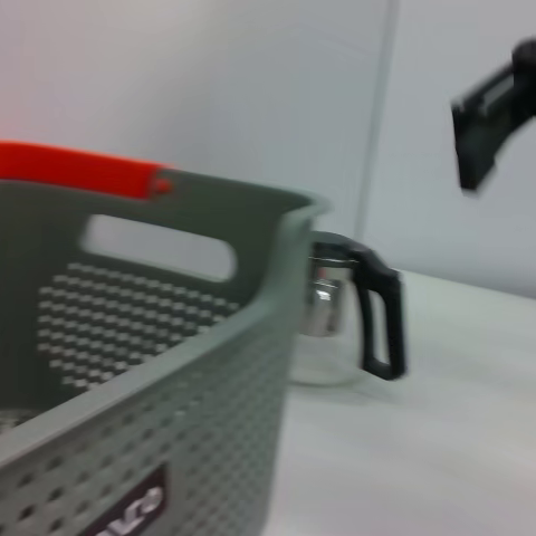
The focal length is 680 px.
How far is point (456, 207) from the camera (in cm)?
93.0
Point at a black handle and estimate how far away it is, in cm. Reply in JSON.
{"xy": [393, 318], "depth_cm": 54.6}
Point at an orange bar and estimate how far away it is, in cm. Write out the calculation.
Position in the image: (55, 166)
Opposite edges: (52, 184), (56, 146)
Size in the image = √((56 − 52)² + (184 − 146)²) = 38 px
True size ≈ 2.4 cm
Distance = focal length × true size / size in the image = 680 × 2.4 / 38 = 42.9 cm
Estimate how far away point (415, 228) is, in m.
0.96
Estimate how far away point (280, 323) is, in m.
0.33
